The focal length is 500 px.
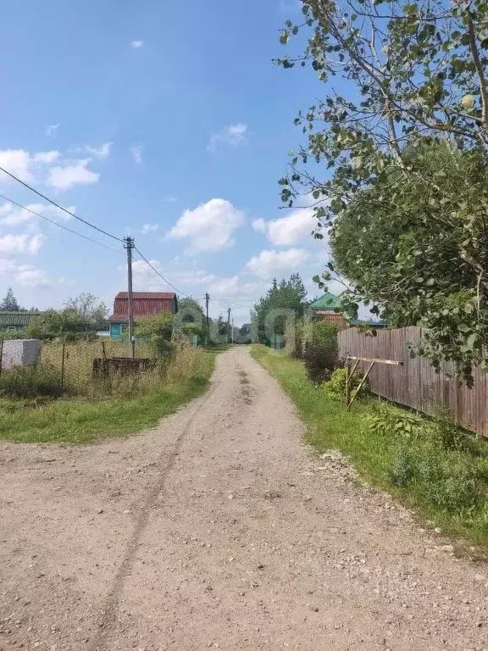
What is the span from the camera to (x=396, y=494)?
539 centimetres

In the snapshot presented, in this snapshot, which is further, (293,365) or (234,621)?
(293,365)

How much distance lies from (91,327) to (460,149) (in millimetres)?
62220

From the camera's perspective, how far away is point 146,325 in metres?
29.7

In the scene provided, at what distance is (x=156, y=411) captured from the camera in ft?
37.4

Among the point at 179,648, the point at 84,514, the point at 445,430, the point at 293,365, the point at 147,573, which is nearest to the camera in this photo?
the point at 179,648

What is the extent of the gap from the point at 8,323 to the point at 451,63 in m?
70.5

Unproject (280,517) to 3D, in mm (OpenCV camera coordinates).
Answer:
(359, 1868, 4863)

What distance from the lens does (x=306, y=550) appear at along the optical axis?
161 inches

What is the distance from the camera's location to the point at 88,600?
3240 mm

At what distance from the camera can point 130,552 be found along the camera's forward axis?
13.1 ft

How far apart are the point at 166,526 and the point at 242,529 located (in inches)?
27.3

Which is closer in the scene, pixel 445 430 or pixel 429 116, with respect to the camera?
pixel 429 116

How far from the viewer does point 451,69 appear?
4.24 m

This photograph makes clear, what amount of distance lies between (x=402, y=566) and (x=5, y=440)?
6802 mm

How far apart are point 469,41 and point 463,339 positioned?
205 centimetres

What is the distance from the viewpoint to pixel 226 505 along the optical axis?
5.18 m

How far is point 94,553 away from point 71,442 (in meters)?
4.50

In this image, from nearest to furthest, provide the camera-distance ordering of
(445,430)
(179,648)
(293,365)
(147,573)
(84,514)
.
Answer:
(179,648), (147,573), (84,514), (445,430), (293,365)

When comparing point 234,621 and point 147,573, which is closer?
point 234,621

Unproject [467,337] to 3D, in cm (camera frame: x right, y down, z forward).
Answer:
(153, 8, 343)

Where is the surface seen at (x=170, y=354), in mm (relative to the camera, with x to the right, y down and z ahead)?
(-2808, 1120, 19141)

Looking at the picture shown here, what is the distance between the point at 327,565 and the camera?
12.5 feet
